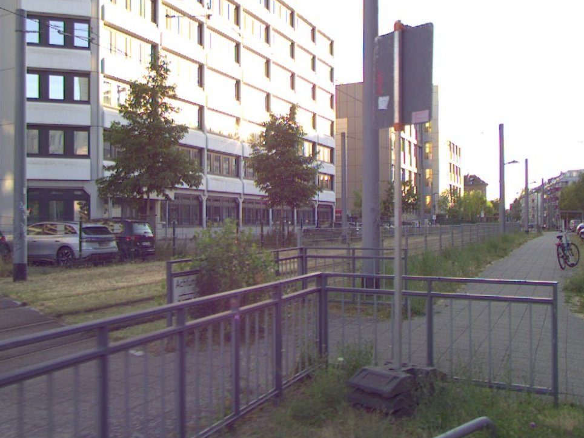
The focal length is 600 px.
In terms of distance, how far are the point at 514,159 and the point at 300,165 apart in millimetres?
11612

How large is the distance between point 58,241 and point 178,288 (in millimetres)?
14562

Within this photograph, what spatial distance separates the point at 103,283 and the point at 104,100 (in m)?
26.0

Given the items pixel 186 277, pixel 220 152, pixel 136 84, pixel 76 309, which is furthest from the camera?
pixel 220 152

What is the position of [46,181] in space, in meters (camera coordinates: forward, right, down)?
(33.93, -14.40, -2.10)

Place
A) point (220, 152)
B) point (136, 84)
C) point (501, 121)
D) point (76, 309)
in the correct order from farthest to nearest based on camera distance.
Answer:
point (220, 152)
point (501, 121)
point (136, 84)
point (76, 309)

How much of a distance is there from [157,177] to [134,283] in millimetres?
10734

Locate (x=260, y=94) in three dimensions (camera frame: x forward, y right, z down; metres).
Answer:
(55.75, -3.08, -11.16)

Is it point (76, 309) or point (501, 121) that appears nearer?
point (76, 309)

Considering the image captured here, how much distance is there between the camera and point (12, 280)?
1412 cm

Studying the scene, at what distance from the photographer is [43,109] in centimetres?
3365

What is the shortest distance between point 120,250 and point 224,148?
1153 inches

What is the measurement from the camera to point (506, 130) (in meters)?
33.6

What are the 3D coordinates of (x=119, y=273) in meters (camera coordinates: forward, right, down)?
(16.37, -4.83, 1.46)

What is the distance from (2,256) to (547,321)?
1397 cm

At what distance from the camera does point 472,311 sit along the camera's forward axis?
31.8 feet

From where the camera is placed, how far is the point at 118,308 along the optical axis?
9.51 metres

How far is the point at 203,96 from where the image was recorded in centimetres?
4563

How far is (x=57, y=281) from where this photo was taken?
46.8ft

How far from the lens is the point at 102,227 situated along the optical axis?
63.2 ft

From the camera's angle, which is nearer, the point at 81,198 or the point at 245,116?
the point at 81,198

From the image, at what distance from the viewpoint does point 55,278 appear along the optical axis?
15.2 meters

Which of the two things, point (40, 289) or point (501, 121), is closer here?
point (40, 289)
